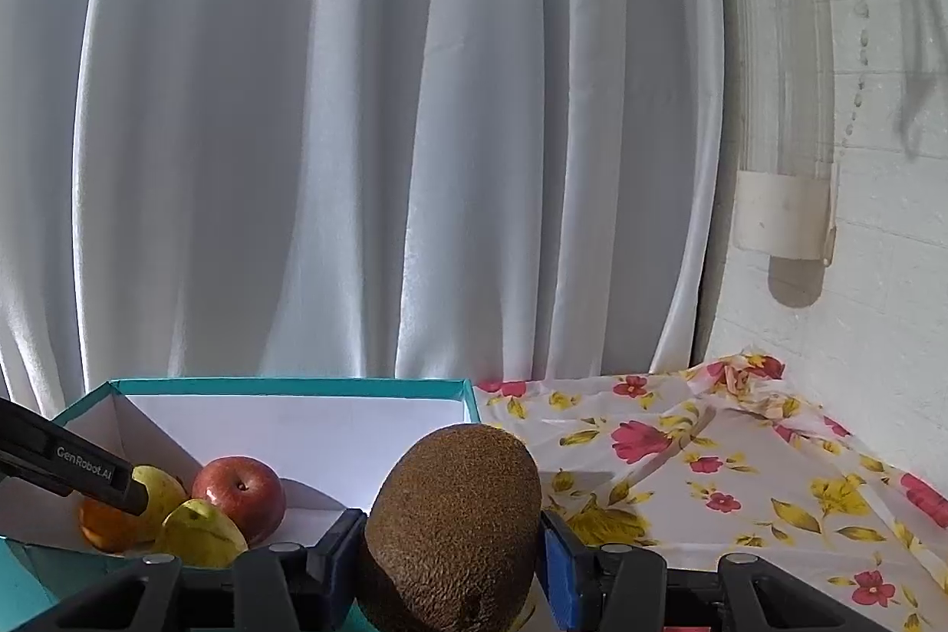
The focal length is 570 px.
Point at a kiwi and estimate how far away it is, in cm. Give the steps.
Position in the image: (450, 538)
Edges: (366, 523), (535, 557)
Size in pixels = sqrt((535 - 366)**2 + (557 - 523)**2) = 172 px
Real size ~ 3.7 cm
Depth = focal length * real size / size in pixels = 570 * 3.7 / 172 = 12.3 cm
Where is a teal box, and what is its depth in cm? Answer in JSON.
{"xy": [331, 438], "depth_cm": 40.9}
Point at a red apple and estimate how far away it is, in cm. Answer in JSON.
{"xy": [241, 486], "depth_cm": 37.1}
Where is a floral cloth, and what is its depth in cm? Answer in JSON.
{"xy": [702, 462], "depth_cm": 49.3}
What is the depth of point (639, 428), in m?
0.554
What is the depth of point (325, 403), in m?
0.399
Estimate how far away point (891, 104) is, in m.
0.359
